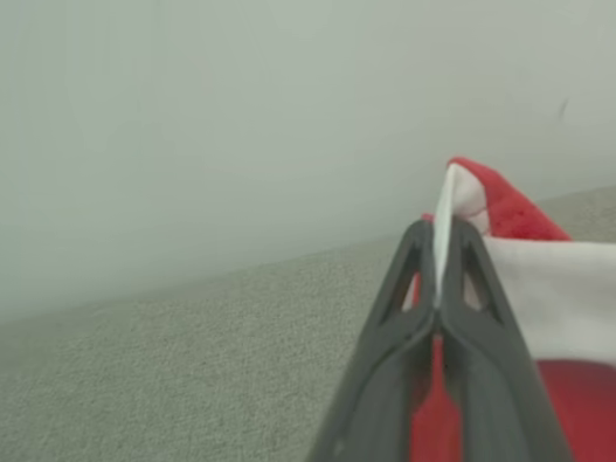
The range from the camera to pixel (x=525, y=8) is 41.4 centimeters.
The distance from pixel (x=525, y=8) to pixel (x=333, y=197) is 21.4 centimeters.
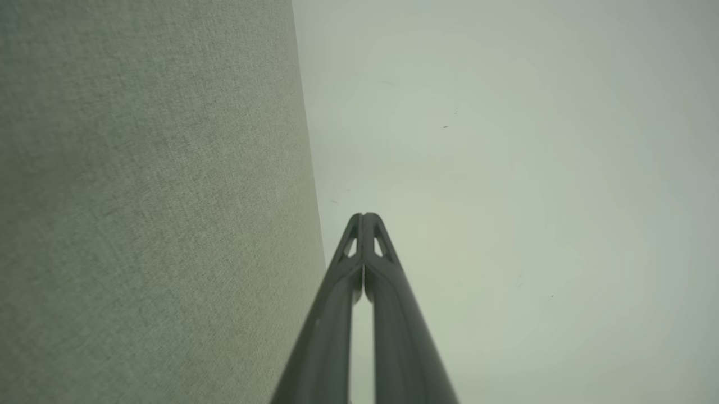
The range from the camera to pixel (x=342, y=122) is 57.4 centimeters.
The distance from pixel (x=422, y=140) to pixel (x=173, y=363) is 52.1 centimeters.
